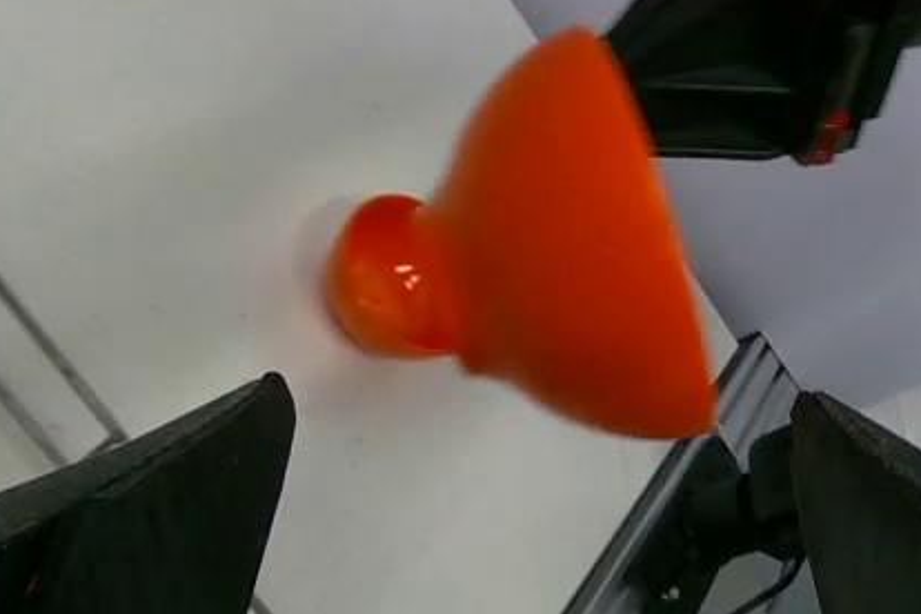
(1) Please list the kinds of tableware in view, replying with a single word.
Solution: Bowls
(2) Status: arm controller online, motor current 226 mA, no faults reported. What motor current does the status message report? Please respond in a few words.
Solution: 226 mA
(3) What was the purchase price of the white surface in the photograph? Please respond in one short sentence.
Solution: The price of the white surface cannot be determined from the photograph.
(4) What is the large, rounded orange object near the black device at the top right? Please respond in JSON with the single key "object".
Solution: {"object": "bowl"}
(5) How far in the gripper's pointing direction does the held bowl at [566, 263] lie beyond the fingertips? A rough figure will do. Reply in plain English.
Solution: For the fingertips to be even with the held bowl at [566, 263], the arm must advance 5 cm.
